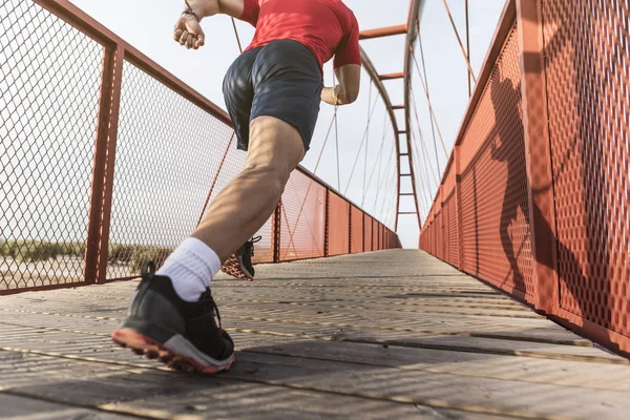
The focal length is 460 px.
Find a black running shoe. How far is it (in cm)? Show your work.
Pixel: (174, 328)
Edges: (131, 300), (232, 362)
Size in the image = sqrt((232 - 131)^2 + (362 - 300)^2) = 119 px
Physical size: about 19.6 cm
Depth = focal length * physical size / size in the image = 460 * 19.6 / 119 = 75.8 cm
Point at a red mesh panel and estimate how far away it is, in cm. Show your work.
Pixel: (497, 181)
Edges: (497, 284), (513, 29)
Size in the image = sqrt((513 - 497)^2 + (284 - 29)^2) = 256 px
Physical size: about 120.6 cm
Depth = focal length * physical size / size in the image = 460 * 120.6 / 256 = 216.7 cm
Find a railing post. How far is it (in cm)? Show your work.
Pixel: (104, 166)
Edges: (93, 281), (117, 44)
Size in the image = sqrt((117 - 93)^2 + (281 - 44)^2) = 238 px
Physical size: about 118.7 cm
Depth = focal length * physical size / size in the image = 460 * 118.7 / 238 = 229.4 cm
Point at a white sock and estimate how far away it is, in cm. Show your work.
Pixel: (191, 269)
Edges: (180, 296), (202, 242)
Size in the image = sqrt((202 - 180)^2 + (296 - 242)^2) = 58 px
Physical size: about 10.4 cm
Depth = focal length * physical size / size in the image = 460 * 10.4 / 58 = 82.5 cm
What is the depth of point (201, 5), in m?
1.315
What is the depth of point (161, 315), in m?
0.743
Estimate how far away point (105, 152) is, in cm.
230.5
